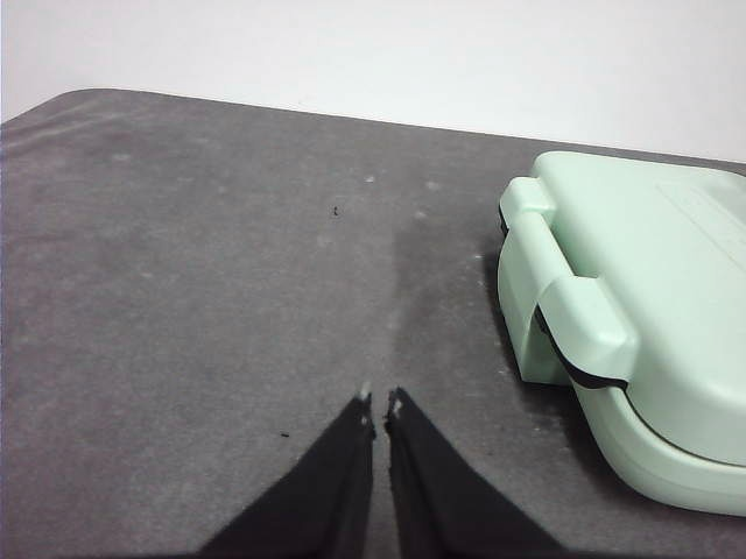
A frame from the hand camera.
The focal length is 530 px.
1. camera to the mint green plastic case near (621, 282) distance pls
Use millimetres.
245
